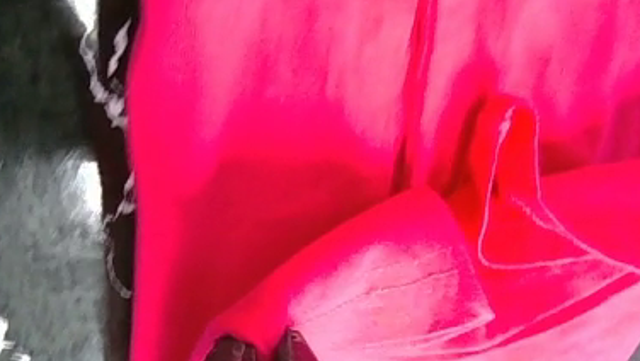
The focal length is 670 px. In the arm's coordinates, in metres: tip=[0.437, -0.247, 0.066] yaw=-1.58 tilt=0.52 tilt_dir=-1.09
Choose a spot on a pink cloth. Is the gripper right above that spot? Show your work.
Pink cloth: pixel (472, 249)
Where the gripper would land: (204, 247)
Error right in the image ≈ 0.076 m
Error up in the image ≈ -0.010 m
Image right, in the arm's axes = (cos(yaw), sin(yaw)) = (cos(-1.58), sin(-1.58)) = (-0.009, -1.000)
Image up, in the arm's axes = (-sin(yaw), cos(yaw)) = (1.000, -0.009)
Move = error right × image right + error up × image up = 0.076 × (-0.009, -1.000) + (-0.010) × (1.000, -0.009) = (-0.011, -0.076) m
Goal = tip + move = (0.437, -0.247) + (-0.011, -0.076) = (0.426, -0.323) m
Distance to move = √((-0.011)² + (-0.076)²) = 0.077 m
Lined up (within 0.02 m)? 0.077 ≥ 0.02, so no
